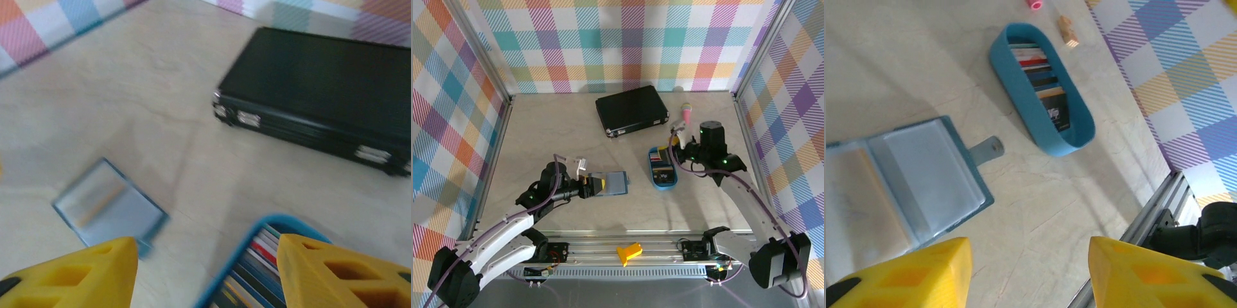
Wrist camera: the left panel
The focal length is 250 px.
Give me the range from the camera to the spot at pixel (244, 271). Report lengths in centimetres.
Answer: 27.3 cm.
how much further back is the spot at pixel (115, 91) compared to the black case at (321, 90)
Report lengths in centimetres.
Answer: 15.7 cm.
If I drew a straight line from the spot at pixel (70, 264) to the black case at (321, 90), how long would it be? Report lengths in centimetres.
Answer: 37.6 cm.
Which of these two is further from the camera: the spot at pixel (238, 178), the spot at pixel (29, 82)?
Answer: The spot at pixel (29, 82).
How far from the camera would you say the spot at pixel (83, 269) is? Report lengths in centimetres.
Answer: 7.1 cm.
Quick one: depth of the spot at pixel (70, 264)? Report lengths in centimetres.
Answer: 7.1 cm.
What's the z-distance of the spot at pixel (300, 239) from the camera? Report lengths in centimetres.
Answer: 8.4 cm.
